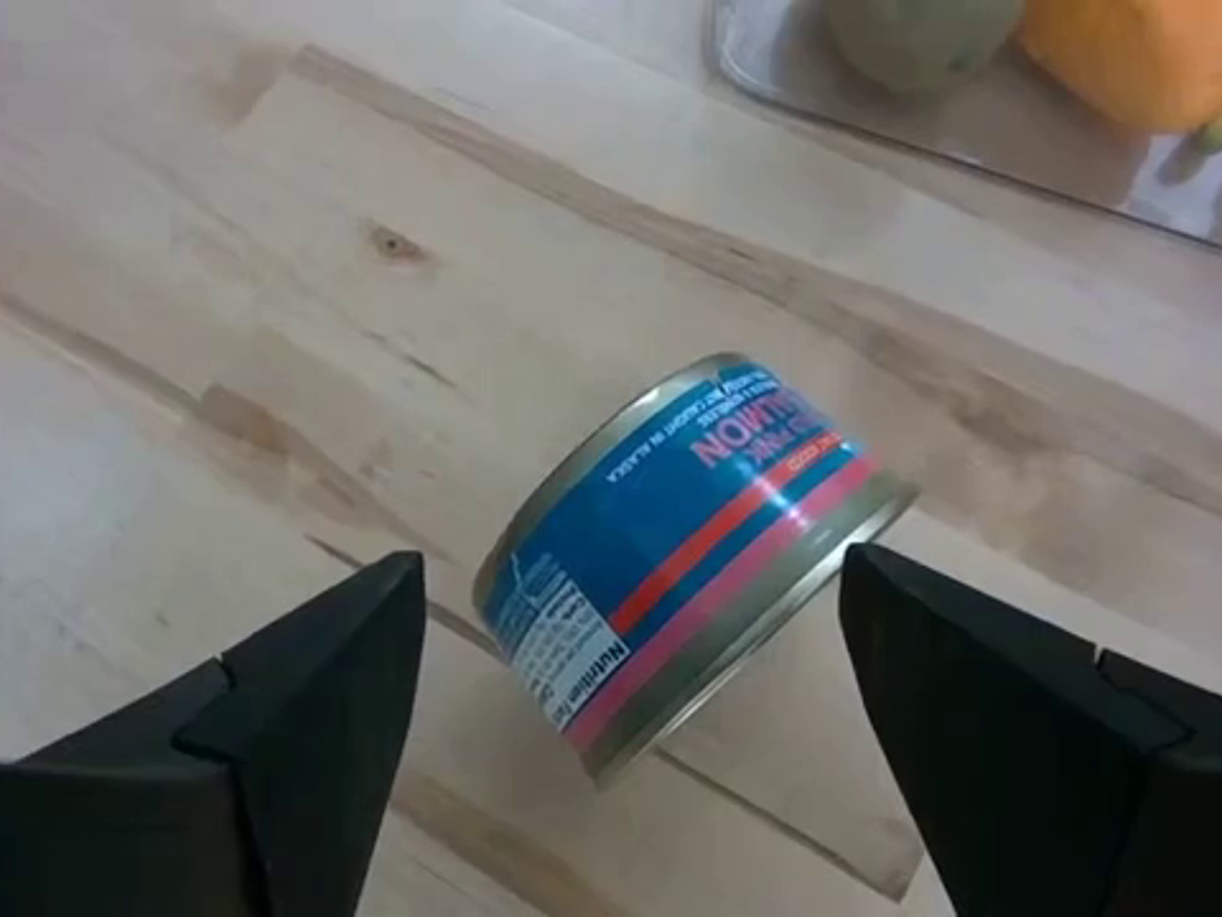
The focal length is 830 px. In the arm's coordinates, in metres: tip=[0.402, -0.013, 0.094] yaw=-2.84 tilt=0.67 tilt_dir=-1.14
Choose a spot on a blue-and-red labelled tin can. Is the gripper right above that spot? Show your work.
Blue-and-red labelled tin can: at (683, 533)
Where the gripper would land: (655, 610)
Offset right in the picture ≈ 0.005 m
Offset up in the picture ≈ 0.012 m
Picture right, in the arm's axes = (cos(yaw), sin(yaw)) = (cos(-2.84), sin(-2.84)) = (-0.955, -0.297)
Picture up, in the arm's axes = (-sin(yaw), cos(yaw)) = (0.297, -0.955)
Move = offset right × picture right + offset up × picture up = 0.005 × (-0.955, -0.297) + 0.012 × (0.297, -0.955) = (-0.001, -0.013) m
New position = tip + move = (0.402, -0.013) + (-0.001, -0.013) = (0.401, -0.026) m
Distance to move = √((-0.001)² + (-0.013)²) = 0.013 m
Lined up (within 0.02 m)? 0.013 < 0.02, so yes
